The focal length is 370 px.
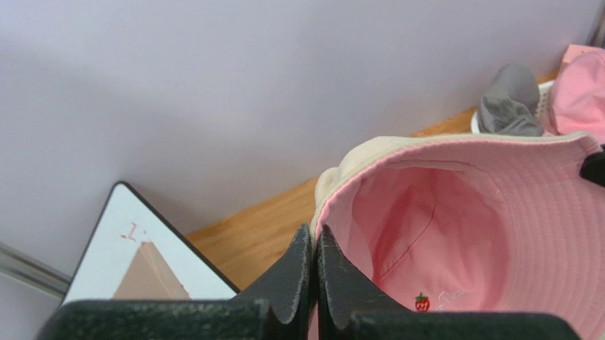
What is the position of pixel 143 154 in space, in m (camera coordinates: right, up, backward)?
(-0.257, 0.025, -0.616)

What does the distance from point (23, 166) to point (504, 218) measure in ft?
2.089

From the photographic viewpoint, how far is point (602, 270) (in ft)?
0.618

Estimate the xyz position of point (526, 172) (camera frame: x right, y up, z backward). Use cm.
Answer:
(12.5, -0.1, -20.2)

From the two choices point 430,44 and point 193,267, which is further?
point 430,44

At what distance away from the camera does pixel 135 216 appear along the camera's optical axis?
602mm

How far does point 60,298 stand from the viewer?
0.749 metres

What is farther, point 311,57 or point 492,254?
point 311,57

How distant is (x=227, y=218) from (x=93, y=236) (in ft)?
0.808

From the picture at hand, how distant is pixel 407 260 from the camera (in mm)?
237

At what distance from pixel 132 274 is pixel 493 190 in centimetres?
53.6

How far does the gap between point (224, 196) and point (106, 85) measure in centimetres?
30.4

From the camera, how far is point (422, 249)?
23.7 cm

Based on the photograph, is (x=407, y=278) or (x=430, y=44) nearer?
(x=407, y=278)

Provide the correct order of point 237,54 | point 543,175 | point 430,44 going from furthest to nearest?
1. point 430,44
2. point 237,54
3. point 543,175

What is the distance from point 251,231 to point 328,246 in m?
0.654

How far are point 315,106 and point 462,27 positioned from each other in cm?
28.9

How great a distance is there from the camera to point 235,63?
55.7cm

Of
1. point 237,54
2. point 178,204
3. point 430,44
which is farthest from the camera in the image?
point 178,204

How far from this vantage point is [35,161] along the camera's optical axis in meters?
0.564

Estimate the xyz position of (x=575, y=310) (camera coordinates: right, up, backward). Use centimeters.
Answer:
(15.2, -7.9, -19.7)

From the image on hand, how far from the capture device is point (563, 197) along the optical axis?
194mm

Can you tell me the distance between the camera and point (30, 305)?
2.234 feet
